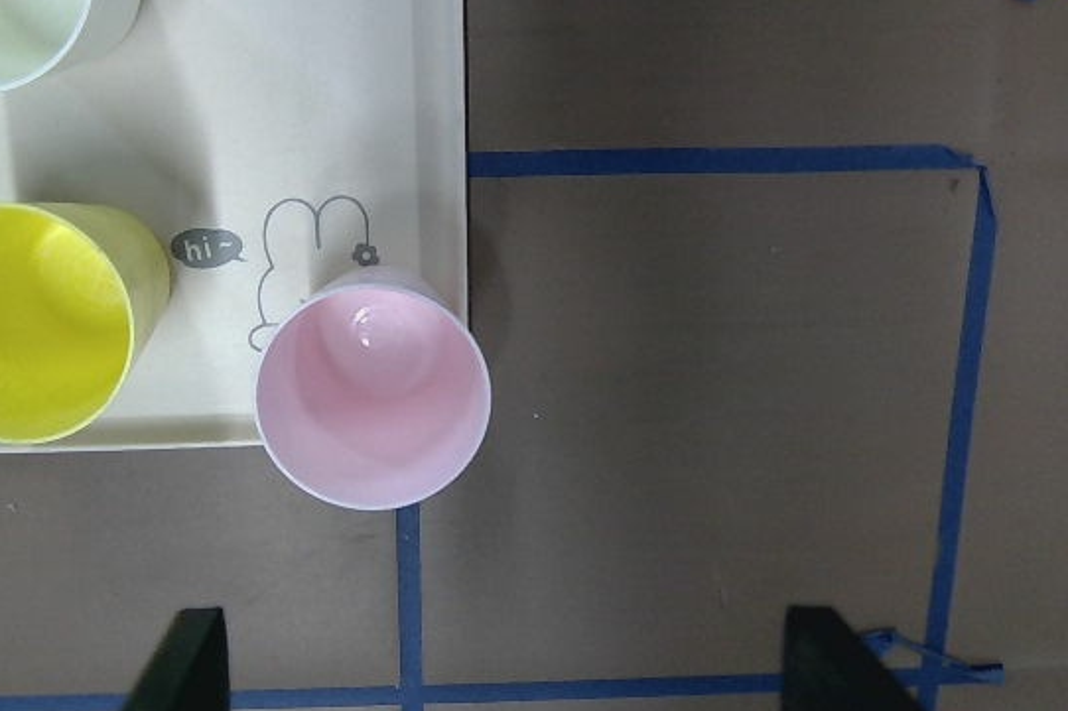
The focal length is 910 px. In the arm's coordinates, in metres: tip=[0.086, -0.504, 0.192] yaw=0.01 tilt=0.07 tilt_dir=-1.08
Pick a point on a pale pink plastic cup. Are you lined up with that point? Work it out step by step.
Pale pink plastic cup: pixel (373, 377)
Going straight down, the gripper lands at: (467, 389)
Gap right in the image ≈ -0.035 m
Gap up in the image ≈ -0.014 m
Image right, in the arm's axes = (cos(yaw), sin(yaw)) = (cos(0.01), sin(0.01)) = (1.000, 0.010)
Image up, in the arm's axes = (-sin(yaw), cos(yaw)) = (-0.010, 1.000)
Move = gap right × image right + gap up × image up = -0.035 × (1.000, 0.010) + (-0.014) × (-0.010, 1.000) = (-0.035, -0.014) m
Goal = tip + move = (0.086, -0.504) + (-0.035, -0.014) = (0.051, -0.518) m
Distance to move = √((-0.035)² + (-0.014)²) = 0.038 m
Lined up (within 0.02 m)? 0.038 ≥ 0.02, so no
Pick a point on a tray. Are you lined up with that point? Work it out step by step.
Tray: pixel (272, 117)
Going straight down, the gripper lands at: (467, 389)
Gap right in the image ≈ -0.070 m
Gap up in the image ≈ 0.094 m
Image right, in the arm's axes = (cos(yaw), sin(yaw)) = (cos(0.01), sin(0.01)) = (1.000, 0.010)
Image up, in the arm's axes = (-sin(yaw), cos(yaw)) = (-0.010, 1.000)
Move = gap right × image right + gap up × image up = -0.070 × (1.000, 0.010) + 0.094 × (-0.010, 1.000) = (-0.071, 0.093) m
Goal = tip + move = (0.086, -0.504) + (-0.071, 0.093) = (0.015, -0.411) m
Distance to move = √((-0.071)² + 0.093²) = 0.117 m
Lined up (within 0.02 m)? 0.117 ≥ 0.02, so no
